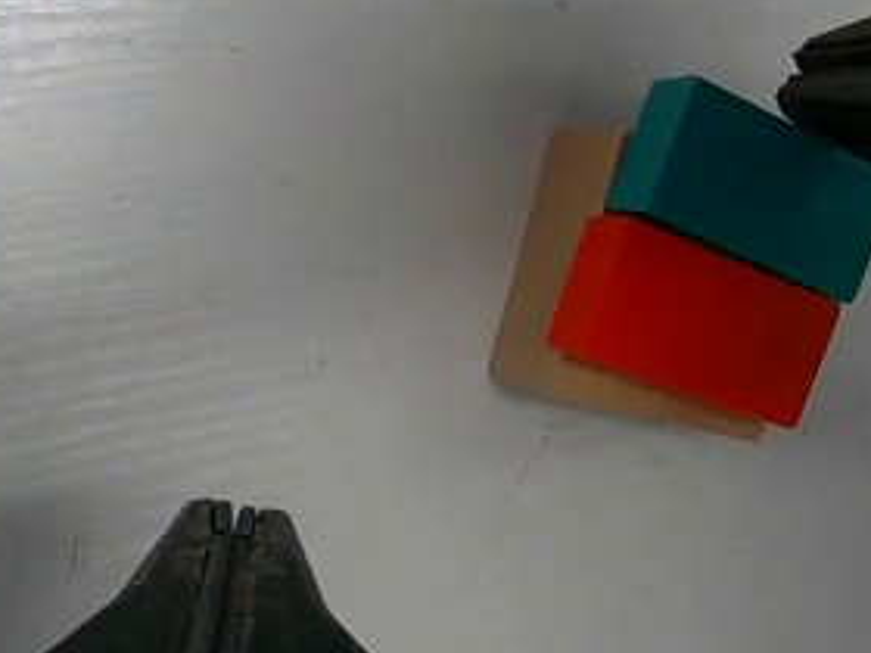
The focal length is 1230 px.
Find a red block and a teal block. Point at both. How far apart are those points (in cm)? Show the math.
Red block: pixel (661, 309), depth ≈ 21.2 cm
Teal block: pixel (717, 169), depth ≈ 21.0 cm
Gap across the image ≈ 2.6 cm
Depth gap = 21.2 - 21.0 = 0.2 cm
Straight-line distance = √(gap across the image² + depth gap²) = √(2.6² + 0.2²) = 2.6 cm
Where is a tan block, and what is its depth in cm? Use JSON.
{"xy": [577, 166], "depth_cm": 22.9}
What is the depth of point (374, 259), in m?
0.233
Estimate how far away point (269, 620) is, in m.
0.104
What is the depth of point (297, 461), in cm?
23.6
